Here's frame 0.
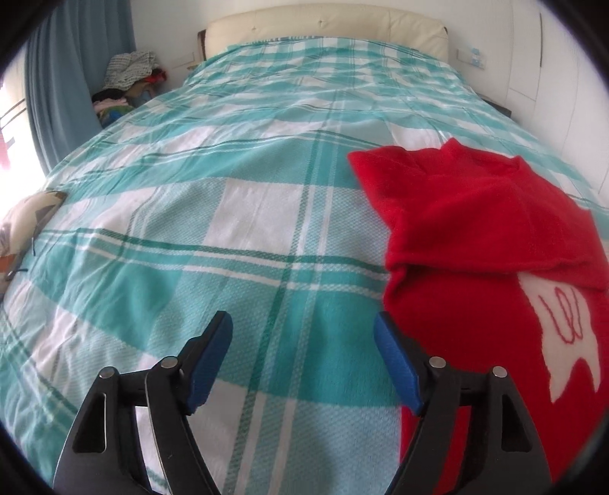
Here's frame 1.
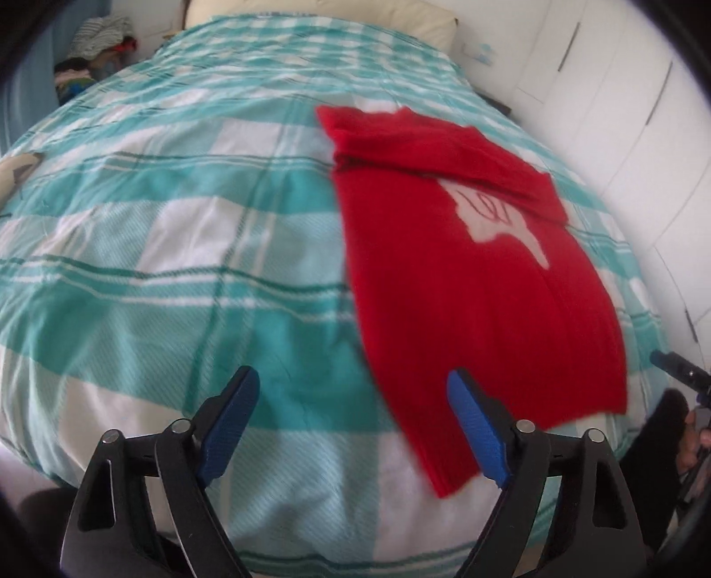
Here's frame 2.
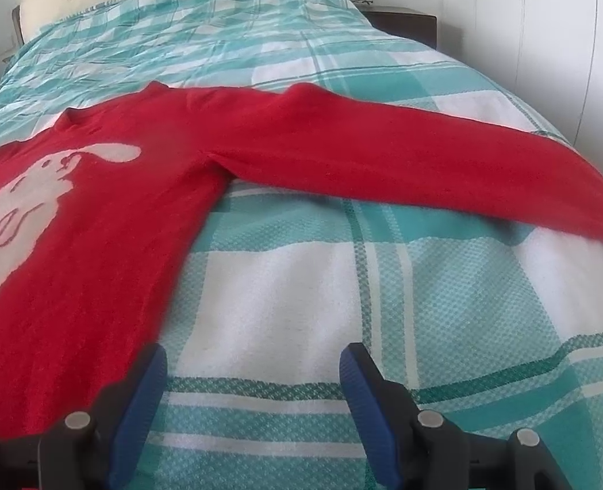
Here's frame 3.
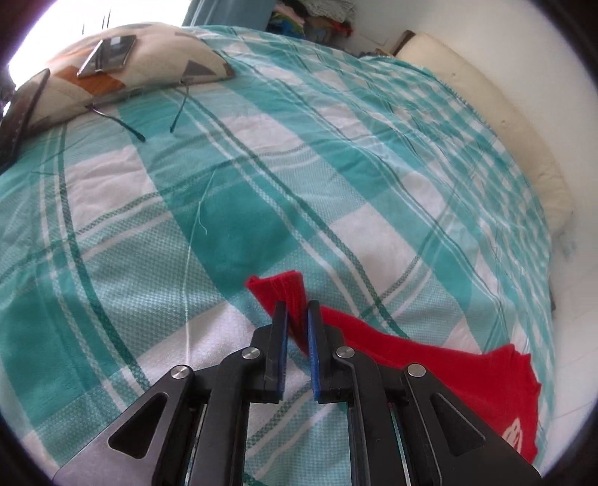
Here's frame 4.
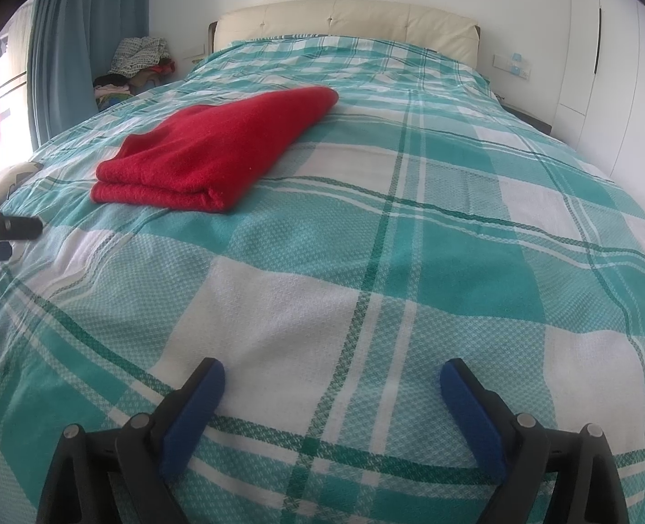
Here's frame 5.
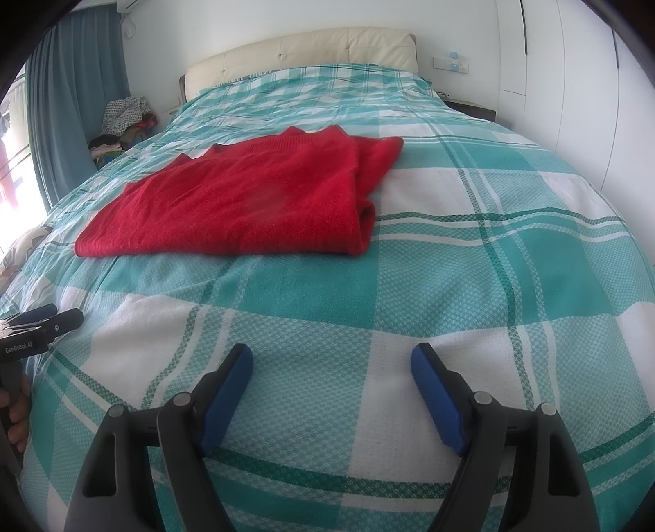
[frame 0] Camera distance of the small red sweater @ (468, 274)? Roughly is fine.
13cm from the camera.
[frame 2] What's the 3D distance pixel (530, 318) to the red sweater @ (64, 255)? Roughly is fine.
I get 26cm.
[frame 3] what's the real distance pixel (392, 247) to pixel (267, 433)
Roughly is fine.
Best guess: 19cm.
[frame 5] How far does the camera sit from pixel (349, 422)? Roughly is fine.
Maybe 9cm.
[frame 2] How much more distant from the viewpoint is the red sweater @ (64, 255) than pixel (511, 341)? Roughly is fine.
Estimated 5cm.
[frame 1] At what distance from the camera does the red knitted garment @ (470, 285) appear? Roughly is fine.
Roughly 19cm.
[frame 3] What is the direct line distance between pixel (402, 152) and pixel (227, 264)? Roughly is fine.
About 36cm, straight-line.
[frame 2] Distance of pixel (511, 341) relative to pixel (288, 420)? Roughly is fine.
Roughly 10cm.
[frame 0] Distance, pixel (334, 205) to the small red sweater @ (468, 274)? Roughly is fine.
Roughly 12cm in a straight line.
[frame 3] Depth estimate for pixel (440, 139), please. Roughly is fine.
Its depth is about 60cm.
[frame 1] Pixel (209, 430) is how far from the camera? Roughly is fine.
The depth is 7cm.
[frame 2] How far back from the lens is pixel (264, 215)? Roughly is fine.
Looks like 21cm.
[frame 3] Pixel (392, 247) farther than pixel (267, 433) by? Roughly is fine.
I'd say 11cm.
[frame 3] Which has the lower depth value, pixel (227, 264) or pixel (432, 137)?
Looks like pixel (227, 264).
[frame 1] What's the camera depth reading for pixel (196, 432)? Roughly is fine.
Looks like 6cm.
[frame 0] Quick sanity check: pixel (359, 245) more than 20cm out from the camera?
Nope.
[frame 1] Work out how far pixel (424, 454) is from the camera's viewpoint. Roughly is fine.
Looks like 11cm.
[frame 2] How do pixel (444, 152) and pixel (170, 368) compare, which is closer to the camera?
That's pixel (170, 368).
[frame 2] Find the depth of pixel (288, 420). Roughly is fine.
It's about 12cm away.
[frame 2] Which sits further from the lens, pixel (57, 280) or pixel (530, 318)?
Pixel (57, 280) is deeper.
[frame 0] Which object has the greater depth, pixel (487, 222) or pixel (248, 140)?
Pixel (248, 140) is deeper.
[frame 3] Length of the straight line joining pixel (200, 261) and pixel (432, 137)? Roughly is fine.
Around 73cm.
